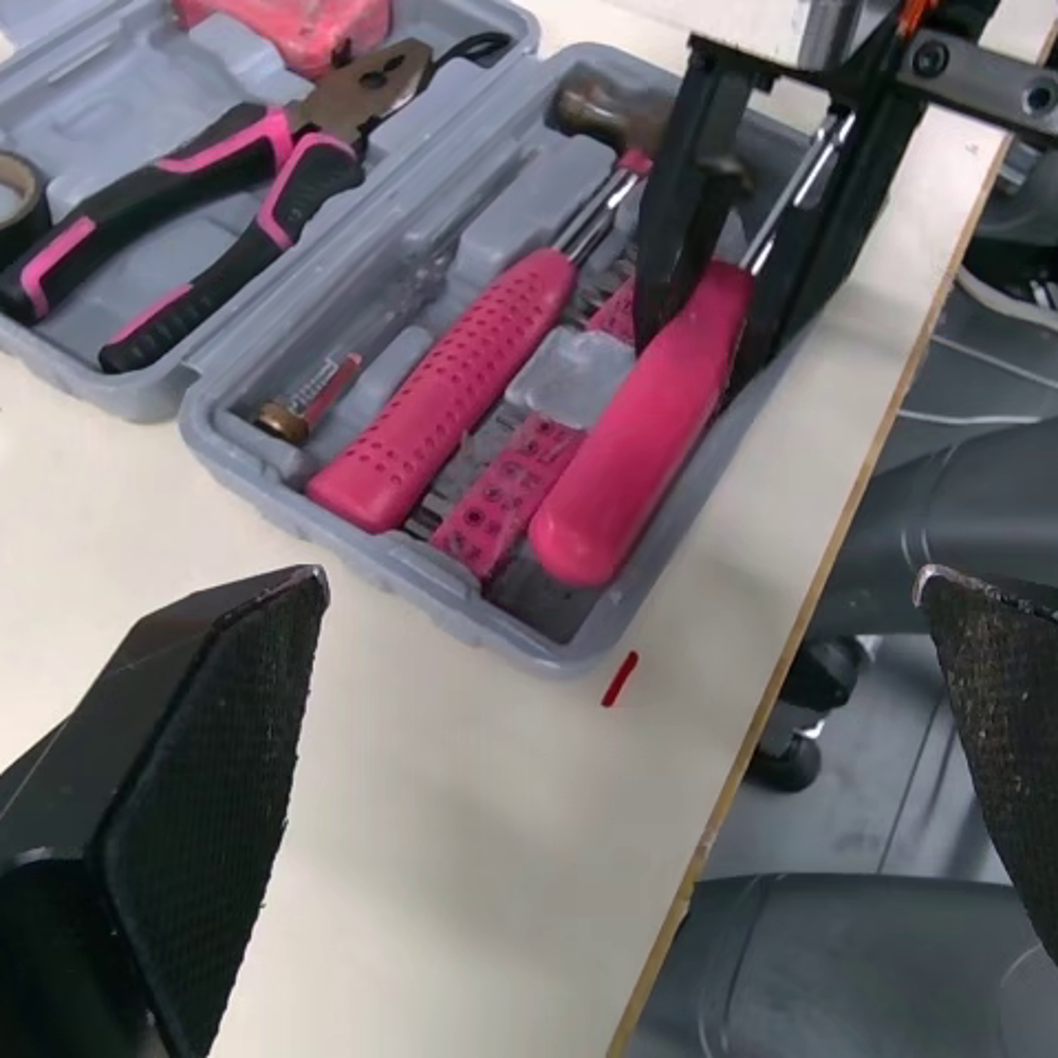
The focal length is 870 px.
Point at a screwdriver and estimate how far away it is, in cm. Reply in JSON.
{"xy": [378, 479], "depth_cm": 21.2}
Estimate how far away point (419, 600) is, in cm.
20.1
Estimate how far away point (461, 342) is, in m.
0.23
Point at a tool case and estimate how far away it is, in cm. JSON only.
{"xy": [109, 87], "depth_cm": 28.2}
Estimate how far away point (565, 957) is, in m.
0.18
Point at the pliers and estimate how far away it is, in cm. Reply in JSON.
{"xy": [305, 144], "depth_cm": 26.4}
